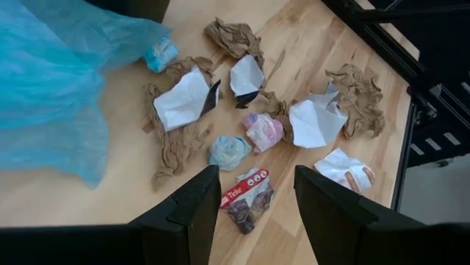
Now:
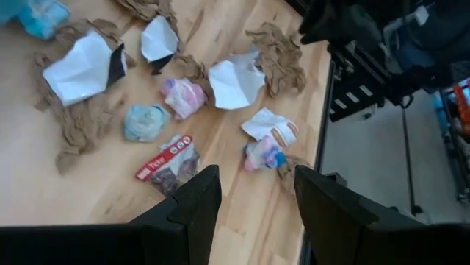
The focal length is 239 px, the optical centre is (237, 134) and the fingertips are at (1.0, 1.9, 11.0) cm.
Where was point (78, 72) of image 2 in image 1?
[181, 103]
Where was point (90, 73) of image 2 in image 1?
[190, 105]
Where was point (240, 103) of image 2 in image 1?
[317, 143]
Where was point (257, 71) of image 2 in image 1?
[338, 113]
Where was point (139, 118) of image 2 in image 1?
[226, 148]
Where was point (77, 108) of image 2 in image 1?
[174, 133]
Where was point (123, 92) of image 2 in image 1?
[209, 122]
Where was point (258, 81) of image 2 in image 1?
[338, 123]
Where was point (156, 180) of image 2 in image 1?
[232, 210]
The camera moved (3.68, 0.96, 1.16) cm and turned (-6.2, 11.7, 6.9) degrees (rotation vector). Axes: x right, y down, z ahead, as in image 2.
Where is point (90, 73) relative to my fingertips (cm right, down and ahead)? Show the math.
Same point in image 1: (190, 105)
Lens distortion: small
With the camera's turn undone = (190, 105) rotated by (6.2, -11.7, -6.9) degrees = (130, 85)
Disparity in x = 130 - 90 = 40 px
Pixels from centre = 130 - 237 = -107 px
Depth = (focal length × move right - pixels from centre × move ahead) / disparity = (239 × 3.68 - (-107) × 1.16) / 40 = (879.52 - (-124.12)) / 40 = 1003.64 / 40 = 25.1 cm
Right of the camera = (x - centre x) × depth / focal length = (90 - 237) × 25.1 / 239 = -15.4 cm
Down from the camera = (y - centre y) × depth / focal length = (73 - 134) × 25.1 / 239 = -6.4 cm
Offset = (right, down, depth) - fingertips = (-15.4, -6.4, 25.1) - (1.0, 1.9, 11.0) = (-16.4, -8.3, 14.1) cm
If I closed now, would that point be between the fingertips? no
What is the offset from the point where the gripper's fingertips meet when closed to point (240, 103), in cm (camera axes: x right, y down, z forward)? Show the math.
Same point in image 1: (317, 143)
Lens distortion: small
With the camera's turn undone = (317, 143) rotated by (6.2, -11.7, -6.9) degrees = (265, 111)
Disparity in x = 265 - 240 = 25 px
Pixels from centre = 265 - 237 = 28 px
Depth = (focal length × move right - pixels from centre × move ahead) / disparity = (239 × 3.68 - 28 × 1.16) / 25 = (879.52 - 32.48) / 25 = 847.04 / 25 = 33.9 cm
Right of the camera = (x - centre x) × depth / focal length = (240 - 237) × 33.9 / 239 = 0.4 cm
Down from the camera = (y - centre y) × depth / focal length = (103 - 134) × 33.9 / 239 = -4.4 cm
Offset = (right, down, depth) - fingertips = (0.4, -4.4, 33.9) - (1.0, 1.9, 11.0) = (-0.6, -6.3, 22.9) cm
If I closed now, would that point be between the fingertips? no
